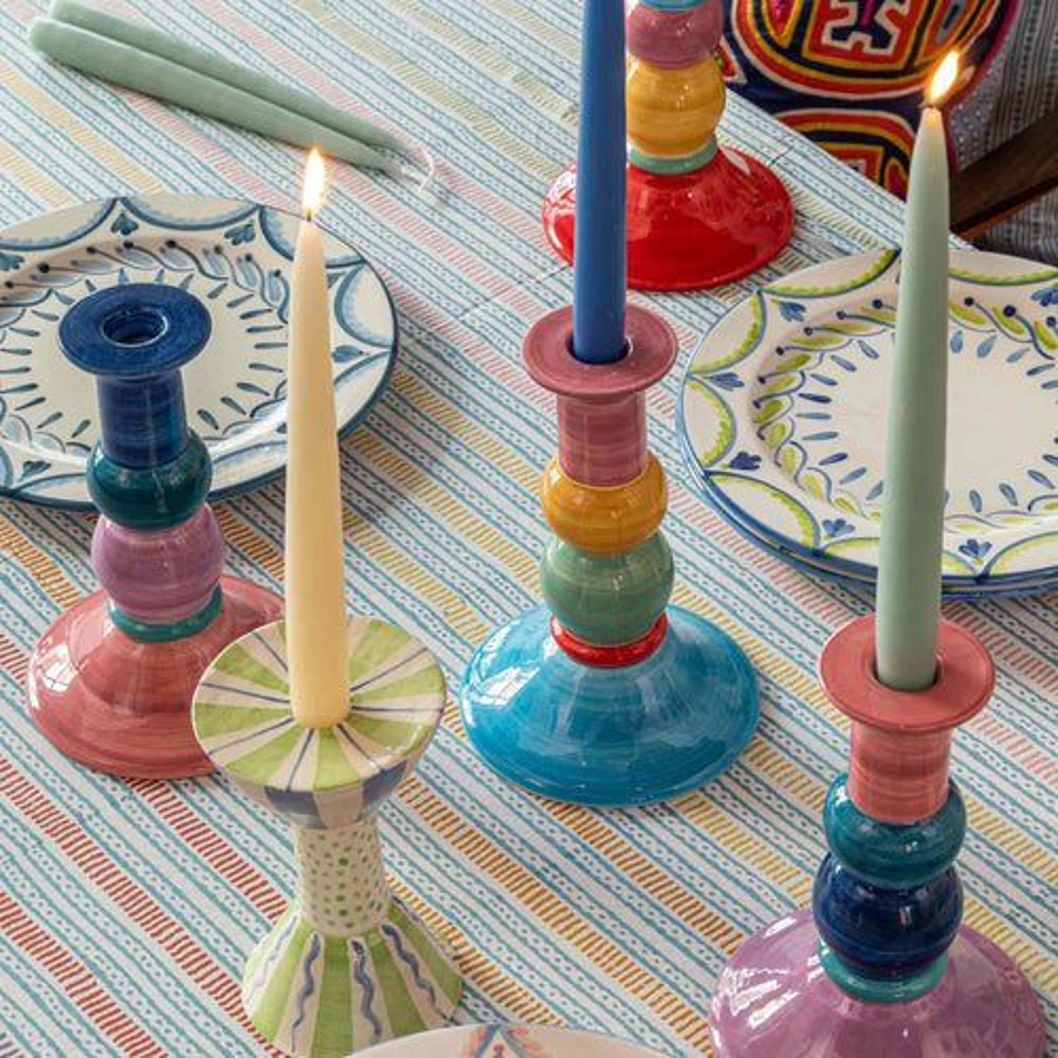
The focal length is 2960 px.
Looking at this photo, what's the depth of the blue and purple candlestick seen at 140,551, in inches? 46.6 inches
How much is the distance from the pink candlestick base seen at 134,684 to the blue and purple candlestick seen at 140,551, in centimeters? 6.5 centimeters
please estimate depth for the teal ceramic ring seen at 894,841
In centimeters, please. 100.1 centimeters
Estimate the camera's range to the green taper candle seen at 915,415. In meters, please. 0.908 meters
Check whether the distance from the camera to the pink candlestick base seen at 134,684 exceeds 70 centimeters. yes
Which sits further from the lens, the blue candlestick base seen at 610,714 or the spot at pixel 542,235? the spot at pixel 542,235
